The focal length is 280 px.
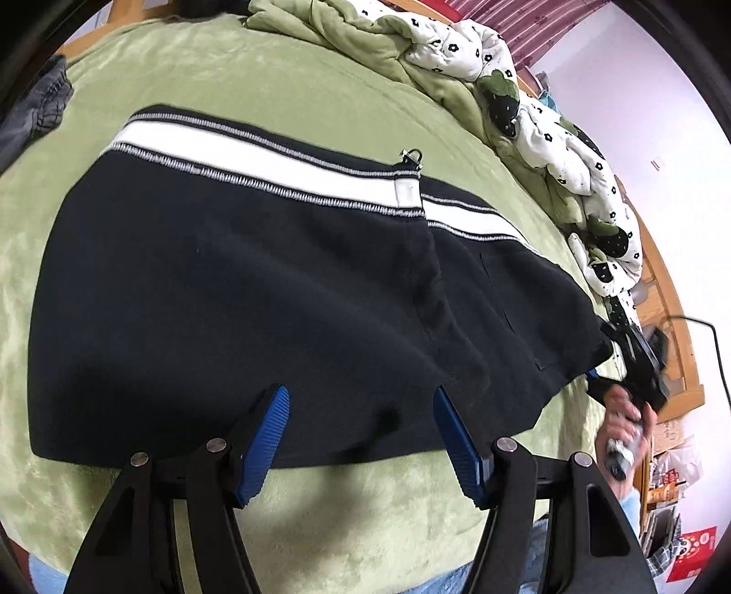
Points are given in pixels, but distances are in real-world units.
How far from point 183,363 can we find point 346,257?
127 millimetres

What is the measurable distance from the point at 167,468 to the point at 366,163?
256 millimetres

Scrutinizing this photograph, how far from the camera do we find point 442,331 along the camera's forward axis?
0.638 ft

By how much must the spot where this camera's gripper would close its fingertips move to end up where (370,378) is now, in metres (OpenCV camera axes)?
(0.005, -0.001, 0.026)

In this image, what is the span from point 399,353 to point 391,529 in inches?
4.70

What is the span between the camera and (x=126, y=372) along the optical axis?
0.319 ft

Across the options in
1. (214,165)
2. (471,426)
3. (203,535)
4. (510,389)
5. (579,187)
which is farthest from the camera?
(579,187)

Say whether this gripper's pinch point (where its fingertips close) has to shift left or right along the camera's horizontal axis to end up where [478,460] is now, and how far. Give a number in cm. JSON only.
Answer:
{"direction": "right", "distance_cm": 3.4}

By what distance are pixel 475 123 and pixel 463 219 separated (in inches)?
21.68

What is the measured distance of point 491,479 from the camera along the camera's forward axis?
0.07 metres

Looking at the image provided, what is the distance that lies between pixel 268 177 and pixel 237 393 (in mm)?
147

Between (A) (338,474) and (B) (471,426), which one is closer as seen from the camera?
(B) (471,426)

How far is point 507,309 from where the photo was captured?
27.9 cm

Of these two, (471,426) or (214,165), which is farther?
(214,165)

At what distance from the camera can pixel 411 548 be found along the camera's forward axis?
0.15 m

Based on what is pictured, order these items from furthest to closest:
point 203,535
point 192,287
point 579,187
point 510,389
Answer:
1. point 579,187
2. point 510,389
3. point 192,287
4. point 203,535

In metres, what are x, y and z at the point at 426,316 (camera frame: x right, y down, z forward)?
(0.047, -0.001, 0.198)

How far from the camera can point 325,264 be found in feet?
0.61

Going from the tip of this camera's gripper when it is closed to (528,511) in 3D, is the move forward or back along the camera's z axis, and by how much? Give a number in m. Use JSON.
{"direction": "back", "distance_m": 0.084}

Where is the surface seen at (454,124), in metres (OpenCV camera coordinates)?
(0.233, -0.482, 0.555)

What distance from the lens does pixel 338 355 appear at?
15.2 centimetres

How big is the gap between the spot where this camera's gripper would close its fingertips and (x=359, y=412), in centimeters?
2.8

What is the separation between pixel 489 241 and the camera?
292mm

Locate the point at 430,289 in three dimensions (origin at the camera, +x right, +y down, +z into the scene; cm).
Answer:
(5.0, -2.1, 20.1)

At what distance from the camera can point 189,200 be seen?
0.481ft

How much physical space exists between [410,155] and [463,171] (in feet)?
0.90
